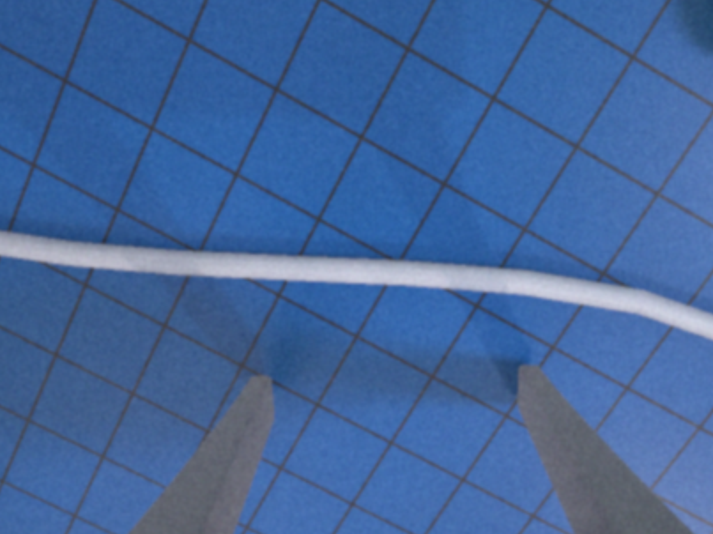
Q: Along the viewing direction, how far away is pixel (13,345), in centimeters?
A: 16.5 centimeters.
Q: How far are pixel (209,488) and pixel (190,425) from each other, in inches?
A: 2.5 inches.
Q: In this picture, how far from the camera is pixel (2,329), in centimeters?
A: 16.5 centimeters.
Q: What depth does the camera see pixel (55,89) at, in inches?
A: 5.8 inches.
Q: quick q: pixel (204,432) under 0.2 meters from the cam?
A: Yes.
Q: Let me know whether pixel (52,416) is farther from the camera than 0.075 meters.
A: Yes.
